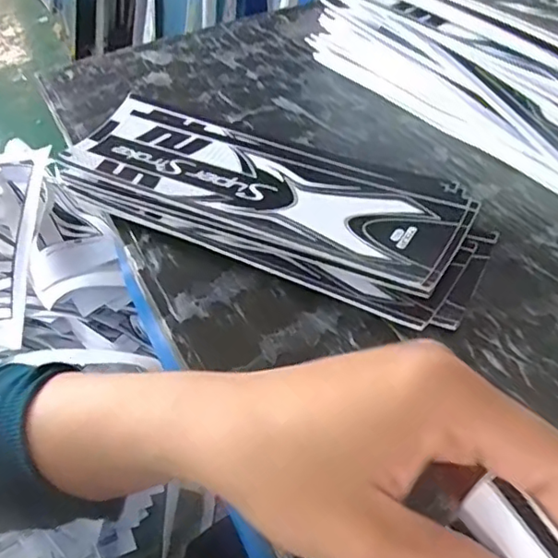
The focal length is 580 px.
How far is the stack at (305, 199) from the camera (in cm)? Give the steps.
Edge pixels: (94, 130), (481, 277)
True size ≈ 27.9 cm
Size in pixels = √((481 - 94)² + (277 - 130)²) = 414 px
Distance = focal length × true size / size in pixels = 580 × 27.9 / 414 = 39.1 cm
